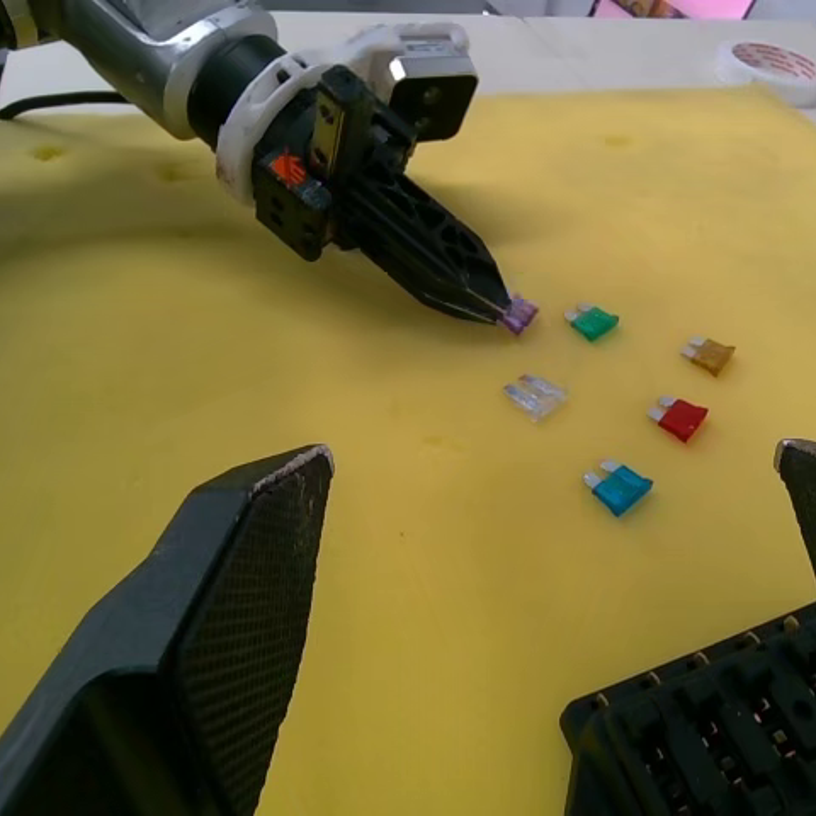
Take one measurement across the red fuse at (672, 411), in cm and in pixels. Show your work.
True size ≈ 1.8 cm
Endpoints: (658, 402), (697, 427)
Size in the image = √((697 − 658)² + (427 − 402)²) = 46 px
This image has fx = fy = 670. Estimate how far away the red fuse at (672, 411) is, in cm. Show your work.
Depth = focal length × true size ÷ size in the image = 670 × 1.8 ÷ 46 = 26.2 cm
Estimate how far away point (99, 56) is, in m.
0.27
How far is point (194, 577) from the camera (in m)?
0.06
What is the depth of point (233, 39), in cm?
26.2
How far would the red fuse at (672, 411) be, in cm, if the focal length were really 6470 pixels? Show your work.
Depth = focal length × true size ÷ size in the image = 6470 × 1.8 ÷ 46 = 253.2 cm
